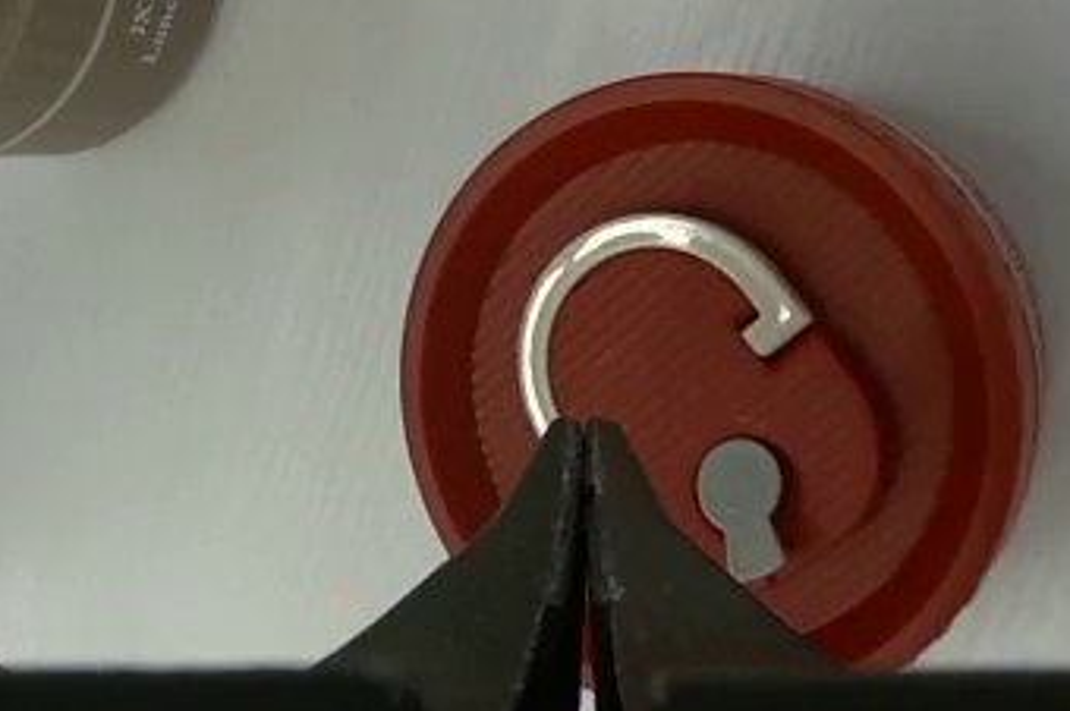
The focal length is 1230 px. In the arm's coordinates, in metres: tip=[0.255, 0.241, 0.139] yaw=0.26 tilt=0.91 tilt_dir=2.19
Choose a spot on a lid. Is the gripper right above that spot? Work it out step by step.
Lid: at (822, 303)
Spot straight below the gripper: (748, 384)
Gap right in the image ≈ 0.012 m
Gap up in the image ≈ 0.013 m
Image right, in the arm's axes = (cos(yaw), sin(yaw)) = (cos(0.26), sin(0.26)) = (0.966, 0.257)
Image up, in the arm's axes = (-sin(yaw), cos(yaw)) = (-0.257, 0.966)
Move = gap right · image right + gap up · image up = 0.012 · (0.966, 0.257) + 0.013 · (-0.257, 0.966) = (0.008, 0.016) m
Goal = tip + move = (0.255, 0.241) + (0.008, 0.016) = (0.263, 0.257) m
Distance to move = √(0.008² + 0.016²) = 0.018 m
Lined up (within 0.02 m)? 0.018 < 0.02, so yes
